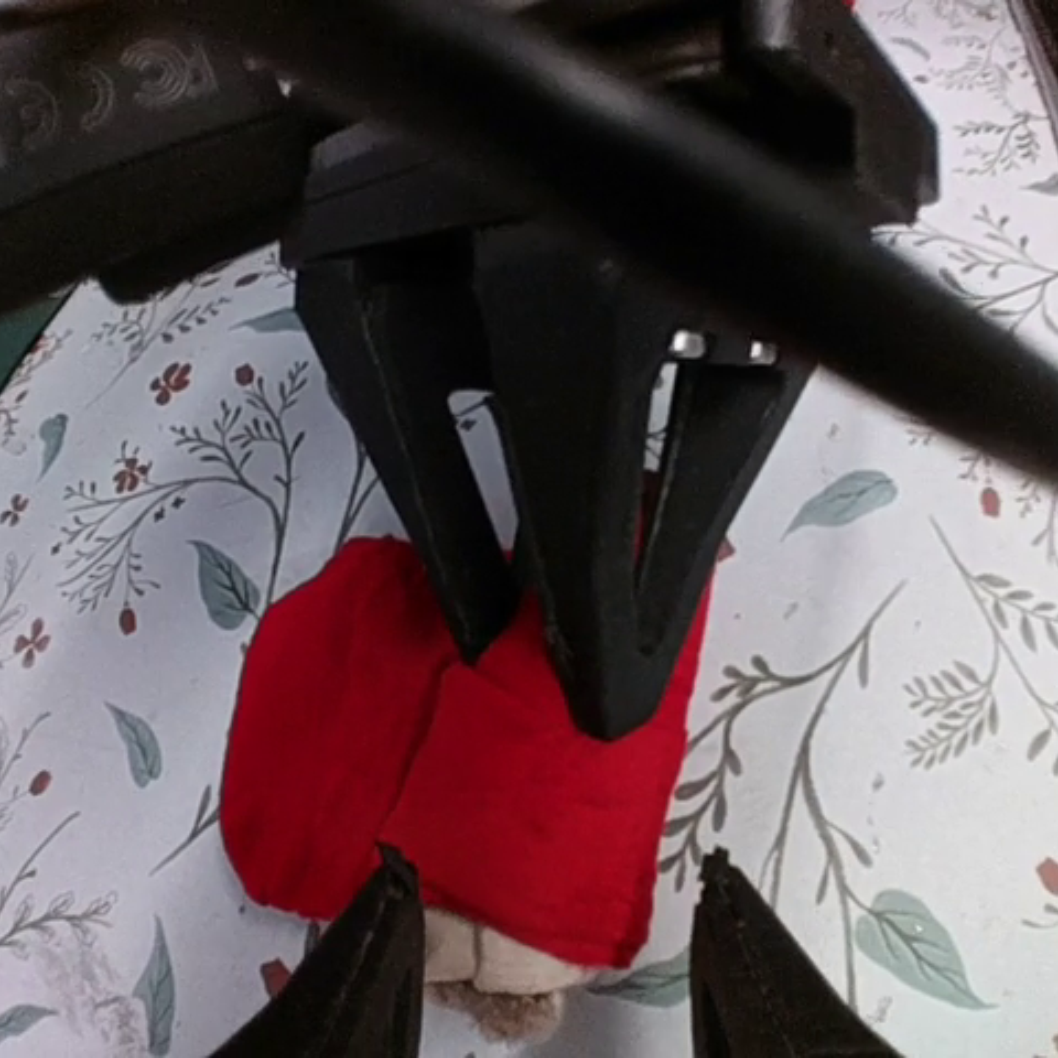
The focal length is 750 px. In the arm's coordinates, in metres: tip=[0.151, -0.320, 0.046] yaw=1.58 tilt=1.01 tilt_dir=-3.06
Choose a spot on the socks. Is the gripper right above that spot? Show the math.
Socks: at (514, 827)
Going straight down, the gripper lands at: (562, 901)
Offset right in the picture ≈ -0.006 m
Offset up in the picture ≈ 0.011 m
Picture right, in the arm's axes = (cos(yaw), sin(yaw)) = (cos(1.58), sin(1.58)) = (-0.009, 1.000)
Picture up, in the arm's axes = (-sin(yaw), cos(yaw)) = (-1.000, -0.009)
Move = offset right × picture right + offset up × picture up = -0.006 × (-0.009, 1.000) + 0.011 × (-1.000, -0.009) = (-0.011, -0.006) m
New position = tip + move = (0.151, -0.320) + (-0.011, -0.006) = (0.140, -0.326) m
Distance to move = √((-0.011)² + (-0.006)²) = 0.013 m
Lined up (within 0.02 m)? 0.013 < 0.02, so yes
